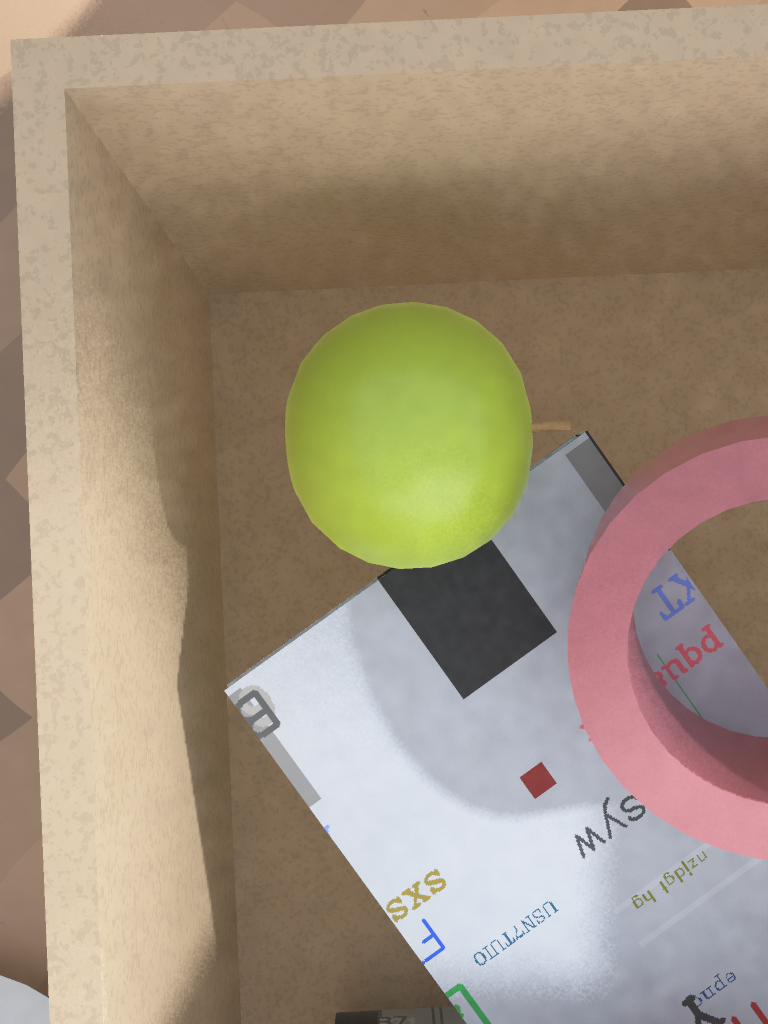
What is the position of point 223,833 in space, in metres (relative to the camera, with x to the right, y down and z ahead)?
(-0.057, 0.115, 0.448)

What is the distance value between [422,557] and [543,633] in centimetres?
5.5

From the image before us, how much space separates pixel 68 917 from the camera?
258 mm

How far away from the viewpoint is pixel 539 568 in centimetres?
35.7

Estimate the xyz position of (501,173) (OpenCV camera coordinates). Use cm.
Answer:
(3.2, -9.1, 33.8)

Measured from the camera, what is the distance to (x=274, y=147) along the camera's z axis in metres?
0.307

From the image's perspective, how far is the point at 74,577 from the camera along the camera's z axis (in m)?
0.259

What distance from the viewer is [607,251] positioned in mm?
438

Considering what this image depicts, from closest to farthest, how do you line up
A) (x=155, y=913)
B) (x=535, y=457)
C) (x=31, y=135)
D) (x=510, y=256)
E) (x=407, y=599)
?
(x=31, y=135) → (x=155, y=913) → (x=407, y=599) → (x=510, y=256) → (x=535, y=457)

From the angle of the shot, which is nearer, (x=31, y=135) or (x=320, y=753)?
(x=31, y=135)

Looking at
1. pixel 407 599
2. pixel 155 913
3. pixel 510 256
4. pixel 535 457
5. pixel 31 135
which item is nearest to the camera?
pixel 31 135

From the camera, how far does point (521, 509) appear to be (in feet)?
1.168

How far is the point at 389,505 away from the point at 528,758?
0.097 meters

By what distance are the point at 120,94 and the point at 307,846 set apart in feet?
0.984

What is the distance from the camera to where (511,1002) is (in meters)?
0.360

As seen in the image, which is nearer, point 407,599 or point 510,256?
point 407,599

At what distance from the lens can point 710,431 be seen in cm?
33.1

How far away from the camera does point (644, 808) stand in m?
0.360

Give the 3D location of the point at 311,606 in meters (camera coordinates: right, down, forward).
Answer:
(-0.028, 0.036, 0.476)

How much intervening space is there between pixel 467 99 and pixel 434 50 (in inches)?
0.78

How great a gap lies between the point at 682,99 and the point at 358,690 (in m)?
0.177

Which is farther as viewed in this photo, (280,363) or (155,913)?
(280,363)

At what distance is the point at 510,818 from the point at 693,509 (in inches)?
4.48
